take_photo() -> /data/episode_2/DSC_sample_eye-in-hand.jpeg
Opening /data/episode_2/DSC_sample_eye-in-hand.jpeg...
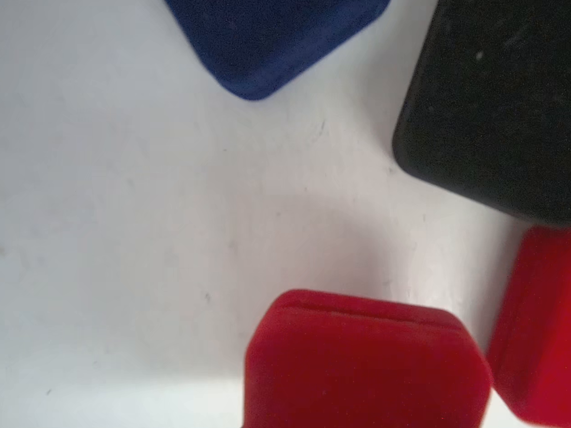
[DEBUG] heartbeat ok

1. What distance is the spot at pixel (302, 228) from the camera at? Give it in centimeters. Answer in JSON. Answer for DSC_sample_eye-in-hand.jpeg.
{"value_cm": 10.4}
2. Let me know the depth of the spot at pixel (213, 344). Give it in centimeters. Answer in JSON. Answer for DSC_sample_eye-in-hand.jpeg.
{"value_cm": 11.7}
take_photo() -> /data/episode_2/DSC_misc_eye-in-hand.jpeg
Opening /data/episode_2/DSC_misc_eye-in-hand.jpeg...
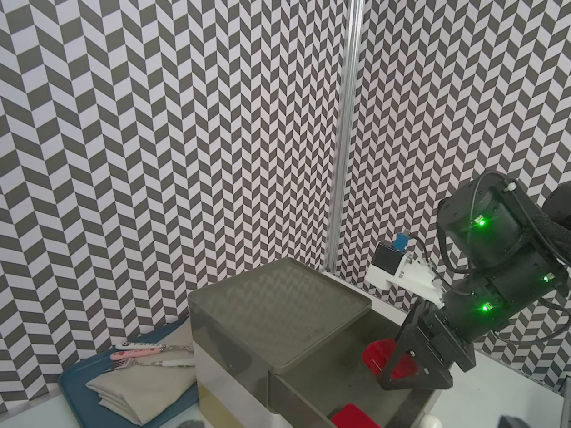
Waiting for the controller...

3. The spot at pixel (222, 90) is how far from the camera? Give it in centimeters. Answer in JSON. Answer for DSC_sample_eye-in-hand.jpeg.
{"value_cm": 10.3}
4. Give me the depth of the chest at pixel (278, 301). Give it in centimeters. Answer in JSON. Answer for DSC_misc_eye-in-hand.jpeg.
{"value_cm": 44.7}
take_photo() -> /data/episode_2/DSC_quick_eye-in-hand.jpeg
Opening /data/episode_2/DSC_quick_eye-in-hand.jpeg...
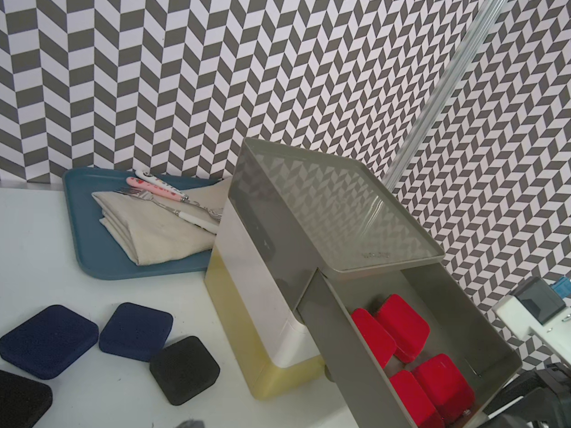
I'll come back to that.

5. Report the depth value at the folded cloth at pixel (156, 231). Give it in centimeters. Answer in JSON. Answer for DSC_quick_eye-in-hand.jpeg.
{"value_cm": 47.5}
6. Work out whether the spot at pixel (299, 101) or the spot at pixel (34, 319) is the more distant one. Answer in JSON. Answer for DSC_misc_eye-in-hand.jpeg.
{"value": "spot at pixel (299, 101)"}
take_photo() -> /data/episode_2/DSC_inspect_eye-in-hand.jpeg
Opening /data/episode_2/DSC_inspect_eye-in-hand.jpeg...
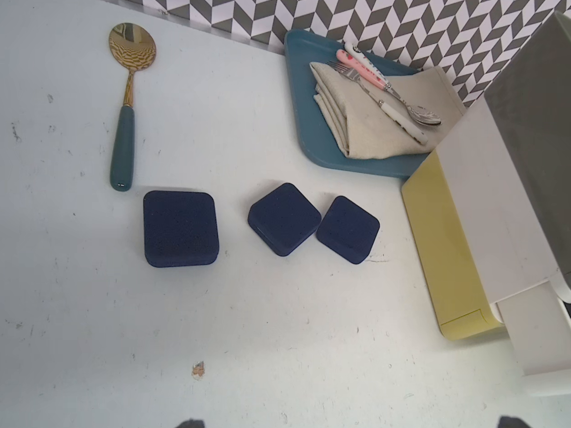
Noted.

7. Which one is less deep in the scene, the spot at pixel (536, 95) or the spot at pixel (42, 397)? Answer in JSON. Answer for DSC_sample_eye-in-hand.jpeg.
{"value": "spot at pixel (536, 95)"}
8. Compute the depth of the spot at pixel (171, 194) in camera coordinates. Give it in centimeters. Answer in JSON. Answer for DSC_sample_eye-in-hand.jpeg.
{"value_cm": 11.1}
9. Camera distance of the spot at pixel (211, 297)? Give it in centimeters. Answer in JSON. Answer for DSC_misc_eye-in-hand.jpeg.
{"value_cm": 44.6}
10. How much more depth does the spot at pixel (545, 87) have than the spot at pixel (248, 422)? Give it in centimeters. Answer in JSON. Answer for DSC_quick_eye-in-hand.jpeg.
{"value_cm": 23.0}
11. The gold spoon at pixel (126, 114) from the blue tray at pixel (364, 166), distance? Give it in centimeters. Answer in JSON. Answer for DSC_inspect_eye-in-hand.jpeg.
{"value_cm": 26.1}
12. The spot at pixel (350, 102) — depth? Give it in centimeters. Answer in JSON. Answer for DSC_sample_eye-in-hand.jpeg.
{"value_cm": 9.6}
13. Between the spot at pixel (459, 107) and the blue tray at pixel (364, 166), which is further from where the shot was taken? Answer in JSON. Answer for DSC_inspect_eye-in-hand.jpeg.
{"value": "spot at pixel (459, 107)"}
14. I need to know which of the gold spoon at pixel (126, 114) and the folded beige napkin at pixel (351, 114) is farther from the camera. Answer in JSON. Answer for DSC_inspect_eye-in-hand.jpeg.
{"value": "folded beige napkin"}
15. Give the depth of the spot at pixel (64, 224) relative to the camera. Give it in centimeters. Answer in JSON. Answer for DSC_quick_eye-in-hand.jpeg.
{"value_cm": 48.0}
